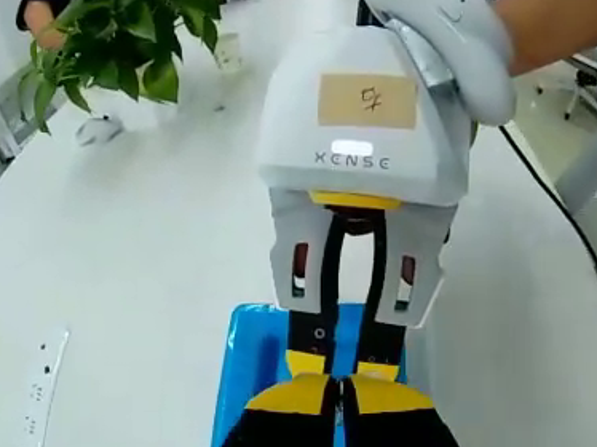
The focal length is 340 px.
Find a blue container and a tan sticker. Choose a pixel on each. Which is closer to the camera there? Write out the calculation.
Blue container: at (257, 332), depth ≈ 25.0 cm
Tan sticker: at (353, 98), depth ≈ 8.5 cm
Comparison: 8.5 < 25.0
Closer: tan sticker
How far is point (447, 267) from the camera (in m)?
0.302
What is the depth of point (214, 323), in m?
0.283
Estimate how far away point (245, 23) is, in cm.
96.9
